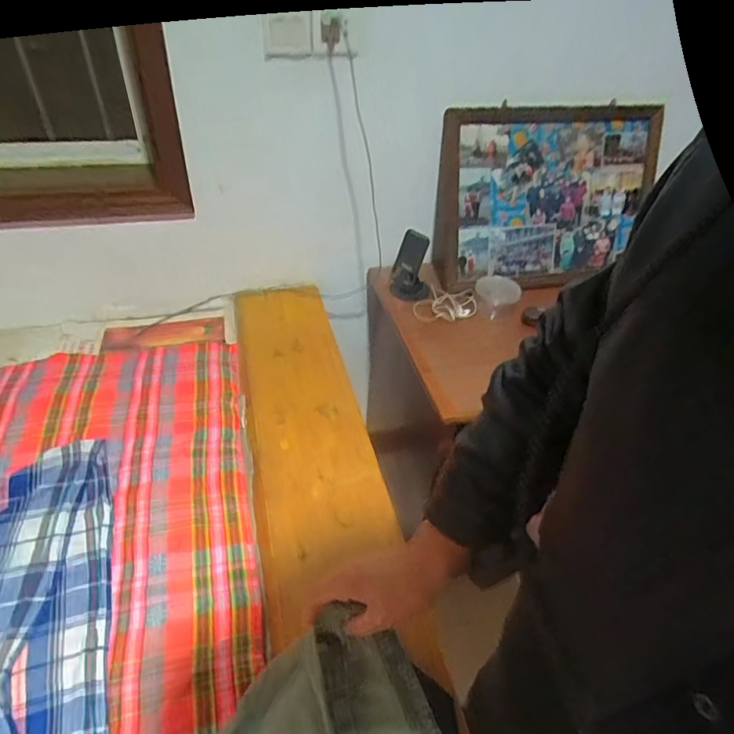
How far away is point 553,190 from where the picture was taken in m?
1.192

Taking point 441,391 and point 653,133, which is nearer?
point 441,391

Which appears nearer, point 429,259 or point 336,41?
point 336,41

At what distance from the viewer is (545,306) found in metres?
1.220

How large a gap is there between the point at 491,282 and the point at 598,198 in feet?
1.307

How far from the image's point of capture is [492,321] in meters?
1.128

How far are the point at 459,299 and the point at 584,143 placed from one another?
0.464 metres

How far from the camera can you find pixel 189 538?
78.3 cm

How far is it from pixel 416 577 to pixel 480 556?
68 mm

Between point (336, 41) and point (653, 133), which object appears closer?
point (336, 41)

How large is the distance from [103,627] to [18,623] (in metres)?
0.112

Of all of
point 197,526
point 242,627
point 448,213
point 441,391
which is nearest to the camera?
point 242,627

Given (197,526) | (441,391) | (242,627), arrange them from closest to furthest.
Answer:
(242,627) < (197,526) < (441,391)

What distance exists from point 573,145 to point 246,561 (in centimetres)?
111.3

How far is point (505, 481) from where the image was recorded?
47.1 centimetres

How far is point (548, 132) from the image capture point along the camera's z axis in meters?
1.132

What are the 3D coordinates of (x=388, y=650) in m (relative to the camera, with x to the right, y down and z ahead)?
(0.022, 0.292, 0.523)

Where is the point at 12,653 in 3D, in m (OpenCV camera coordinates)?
(-0.454, 0.367, 0.651)

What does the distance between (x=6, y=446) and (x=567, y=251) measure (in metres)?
1.259

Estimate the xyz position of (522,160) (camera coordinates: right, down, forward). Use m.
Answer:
(0.347, -0.461, 1.133)

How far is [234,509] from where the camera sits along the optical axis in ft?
2.735

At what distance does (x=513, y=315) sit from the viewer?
1157 mm

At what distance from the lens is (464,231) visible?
1.134m
